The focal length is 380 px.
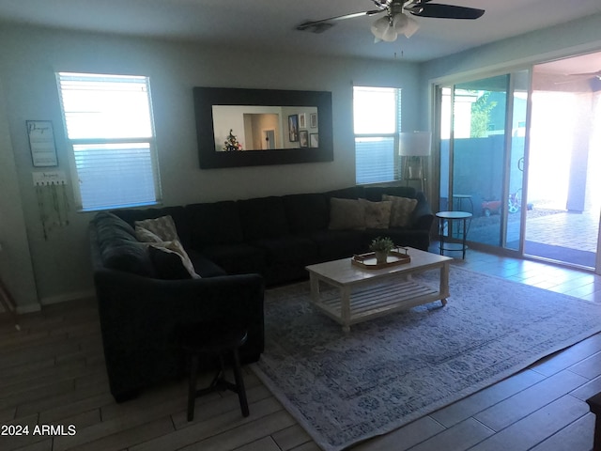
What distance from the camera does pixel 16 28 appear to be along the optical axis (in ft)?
11.2

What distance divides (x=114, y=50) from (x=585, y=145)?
224 inches

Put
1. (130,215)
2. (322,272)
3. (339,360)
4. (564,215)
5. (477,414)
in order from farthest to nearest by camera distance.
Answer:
(564,215), (130,215), (322,272), (339,360), (477,414)

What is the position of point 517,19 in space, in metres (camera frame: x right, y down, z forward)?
(2.12, -2.01, 3.73)

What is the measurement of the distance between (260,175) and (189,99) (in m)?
1.18

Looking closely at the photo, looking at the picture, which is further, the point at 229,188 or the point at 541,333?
the point at 229,188

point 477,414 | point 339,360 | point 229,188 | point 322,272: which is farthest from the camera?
point 229,188

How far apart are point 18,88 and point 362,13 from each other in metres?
3.15

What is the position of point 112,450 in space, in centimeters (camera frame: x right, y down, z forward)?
(-92, 110, 186)

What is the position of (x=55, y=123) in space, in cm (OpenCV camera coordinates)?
(-234, -97, 365)

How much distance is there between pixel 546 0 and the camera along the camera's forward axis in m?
3.23

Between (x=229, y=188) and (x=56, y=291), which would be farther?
(x=229, y=188)

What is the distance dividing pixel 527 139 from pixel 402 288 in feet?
8.28

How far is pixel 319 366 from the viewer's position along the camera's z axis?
2.50 meters

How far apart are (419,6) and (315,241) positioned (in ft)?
7.94

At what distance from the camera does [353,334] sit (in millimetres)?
2934

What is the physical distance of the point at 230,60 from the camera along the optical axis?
4.35 meters

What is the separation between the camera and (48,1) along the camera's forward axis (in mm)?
2863

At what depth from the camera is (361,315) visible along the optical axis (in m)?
3.01

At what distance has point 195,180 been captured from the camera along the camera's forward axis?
4359 millimetres

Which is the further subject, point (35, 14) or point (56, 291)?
point (56, 291)

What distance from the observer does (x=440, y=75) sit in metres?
5.32

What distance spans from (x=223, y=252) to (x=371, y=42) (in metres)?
2.87
